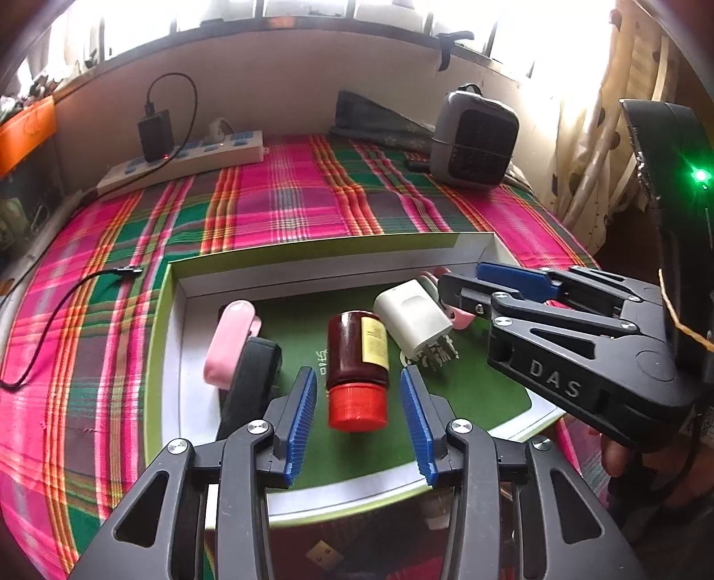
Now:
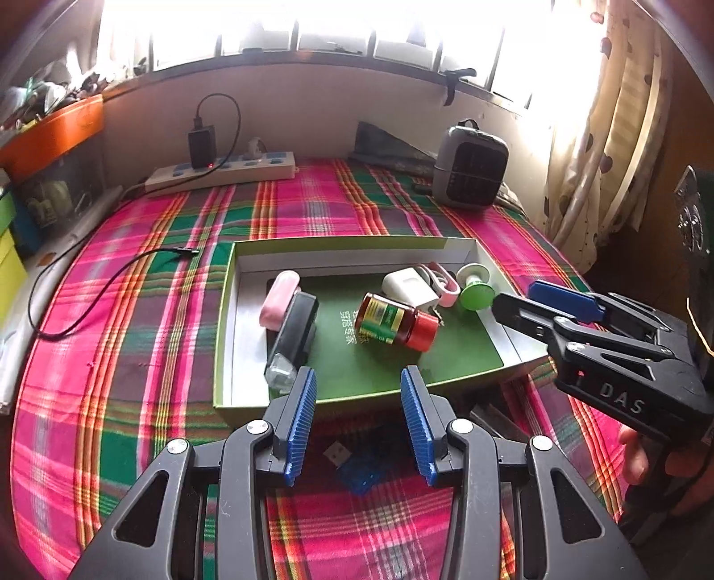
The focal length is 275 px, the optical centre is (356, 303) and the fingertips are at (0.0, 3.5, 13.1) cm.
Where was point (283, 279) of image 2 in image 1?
[233, 313]
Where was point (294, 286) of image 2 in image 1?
[248, 322]
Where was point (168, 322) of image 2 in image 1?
[109, 372]
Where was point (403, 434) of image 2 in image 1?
[402, 524]
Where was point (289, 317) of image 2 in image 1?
[241, 373]
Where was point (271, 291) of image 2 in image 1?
[218, 332]
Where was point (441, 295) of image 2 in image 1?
[453, 316]
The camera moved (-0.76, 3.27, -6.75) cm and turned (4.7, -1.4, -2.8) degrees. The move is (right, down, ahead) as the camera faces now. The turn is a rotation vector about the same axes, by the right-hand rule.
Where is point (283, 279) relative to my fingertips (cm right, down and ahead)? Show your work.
In image 1: (233, 313)
Lens distortion: small
With the camera's turn undone = (233, 313) rotated by (-4.7, 1.4, 2.8) degrees = (239, 330)
Disparity in y = 330 − 279 = 51 px
Pixels from centre = 330 − 303 = 27 px
Depth = (focal length × move down − pixels from centre × move ahead) ÷ disparity = (275 × 3.27 − 27 × (-6.75)) ÷ 51 = (899.25 − (-182.25)) ÷ 51 = 1081.5 ÷ 51 = 21.2 cm
Right of the camera ≈ -5.8 cm
Down from the camera ≈ -1.9 cm
From the fingertips = (right, down, depth) − fingertips = (-5.8, -1.9, 21.2) − (0.0, 3.5, 13.1) = (-5.8, -5.4, 8.1) cm
Is that point where the fingertips would close? no
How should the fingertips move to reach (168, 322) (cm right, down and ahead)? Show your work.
In image 1: (109, 372)
Lens distortion: too large to triangulate
Estimated depth ≈ 19.2 cm
Right of the camera ≈ -15.8 cm
Down from the camera ≈ 1.6 cm
From the fingertips = (right, down, depth) − fingertips = (-15.8, 1.6, 19.2) − (0.0, 3.5, 13.1) = (-15.8, -1.9, 6.1) cm
Is that point where the fingertips would close? no
